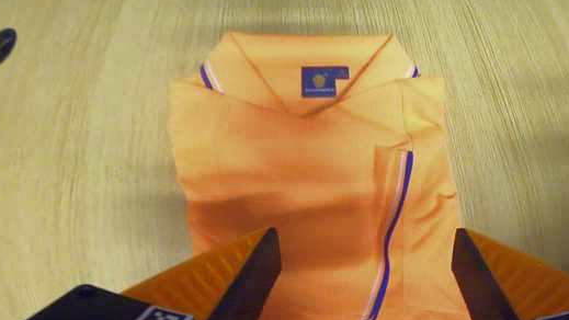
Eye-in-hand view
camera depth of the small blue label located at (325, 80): 0.283 m
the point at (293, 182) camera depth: 0.258 m
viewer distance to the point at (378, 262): 0.242 m
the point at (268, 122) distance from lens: 0.270 m
